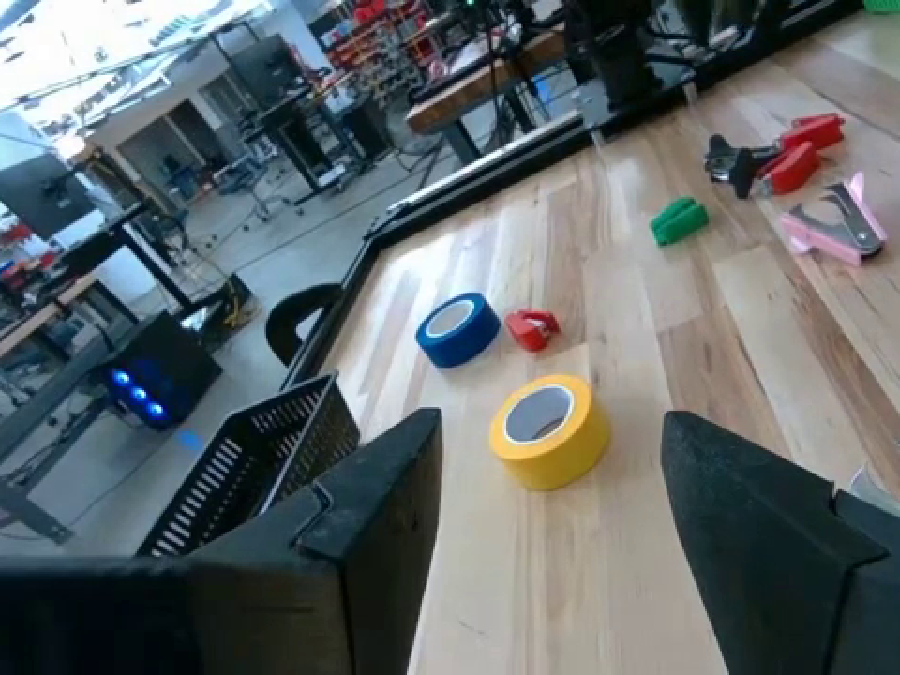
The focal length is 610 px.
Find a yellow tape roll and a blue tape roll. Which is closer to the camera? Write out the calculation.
Yellow tape roll: pixel (548, 432), depth ~ 31.8 cm
Blue tape roll: pixel (460, 327), depth ~ 44.7 cm
Depths: 31.8 < 44.7
Answer: yellow tape roll
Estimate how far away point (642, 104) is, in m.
0.654
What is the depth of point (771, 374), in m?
0.295
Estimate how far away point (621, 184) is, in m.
0.563
